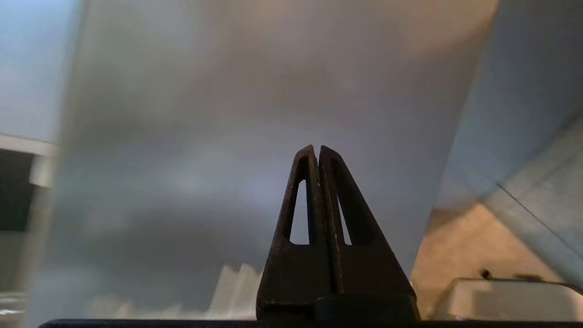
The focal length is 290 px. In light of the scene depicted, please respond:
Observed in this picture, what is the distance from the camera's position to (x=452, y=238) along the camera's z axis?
43.13 inches

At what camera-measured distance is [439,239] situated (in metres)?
1.117
